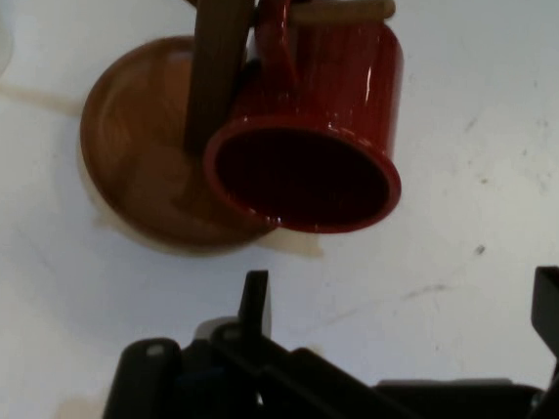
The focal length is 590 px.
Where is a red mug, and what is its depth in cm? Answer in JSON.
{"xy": [297, 159], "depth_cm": 34.8}
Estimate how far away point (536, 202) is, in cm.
42.0
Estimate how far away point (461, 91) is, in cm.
45.0
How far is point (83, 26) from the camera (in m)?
0.411
